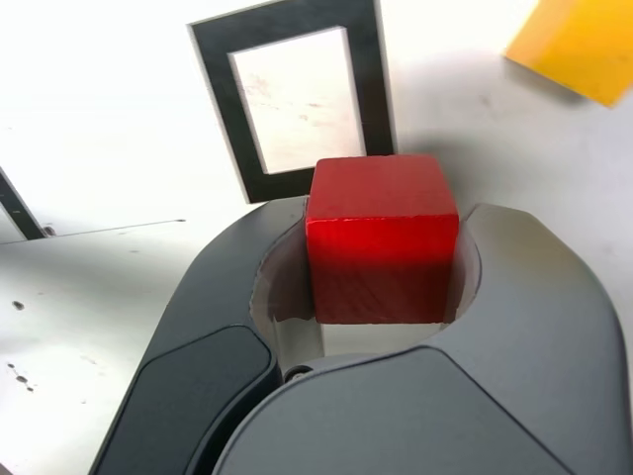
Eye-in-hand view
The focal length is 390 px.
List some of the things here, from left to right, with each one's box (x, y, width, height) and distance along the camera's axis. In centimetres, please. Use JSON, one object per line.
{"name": "black square frame", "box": [191, 0, 203, 203], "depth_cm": 20.3}
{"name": "yellow block", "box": [506, 0, 127, 106], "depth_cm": 14.9}

